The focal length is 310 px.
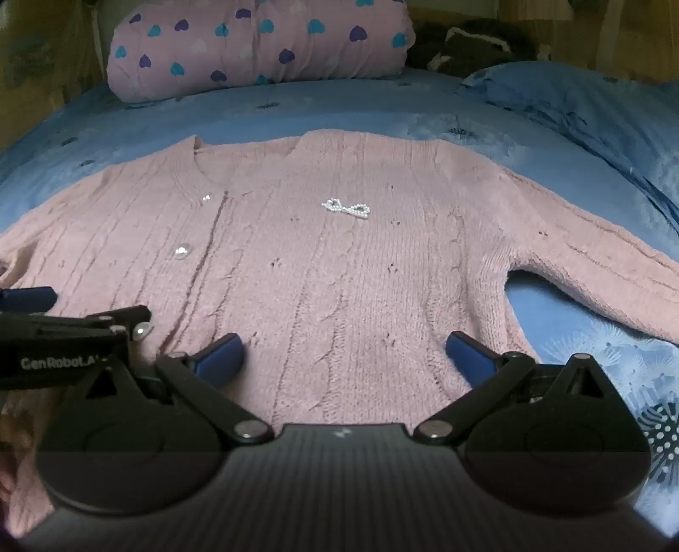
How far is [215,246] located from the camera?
0.199 metres

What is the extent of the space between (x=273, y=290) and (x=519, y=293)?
0.142 m

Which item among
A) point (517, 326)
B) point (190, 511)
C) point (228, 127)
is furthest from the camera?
point (228, 127)

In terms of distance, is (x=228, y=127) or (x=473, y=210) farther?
(x=228, y=127)

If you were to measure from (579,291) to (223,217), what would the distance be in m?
0.246

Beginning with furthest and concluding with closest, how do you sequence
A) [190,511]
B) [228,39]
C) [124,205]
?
[228,39] > [124,205] > [190,511]

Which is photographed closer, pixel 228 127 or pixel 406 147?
pixel 406 147

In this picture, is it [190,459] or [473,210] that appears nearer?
[190,459]

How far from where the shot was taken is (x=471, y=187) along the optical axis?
23.5 cm

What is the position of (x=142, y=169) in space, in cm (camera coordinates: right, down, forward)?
(-23.7, -10.8, 30.8)

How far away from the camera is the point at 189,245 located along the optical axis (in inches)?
7.85

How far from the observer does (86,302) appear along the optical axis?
0.533ft

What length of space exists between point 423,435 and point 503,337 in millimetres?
89

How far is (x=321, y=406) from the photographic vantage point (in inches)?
4.74

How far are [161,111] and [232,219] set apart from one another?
2.056 ft

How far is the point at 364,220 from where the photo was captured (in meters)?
0.219

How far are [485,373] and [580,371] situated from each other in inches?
1.53

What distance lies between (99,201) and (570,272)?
42.0cm

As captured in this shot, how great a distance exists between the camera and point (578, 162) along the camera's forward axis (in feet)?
1.063

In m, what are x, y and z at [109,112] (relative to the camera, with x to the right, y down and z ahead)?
(-0.792, -0.504, 0.763)

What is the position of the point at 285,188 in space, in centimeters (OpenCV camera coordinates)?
(-4.7, -6.0, 25.6)

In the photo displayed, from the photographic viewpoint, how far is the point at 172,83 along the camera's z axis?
2.163ft

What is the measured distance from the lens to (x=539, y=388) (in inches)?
2.92
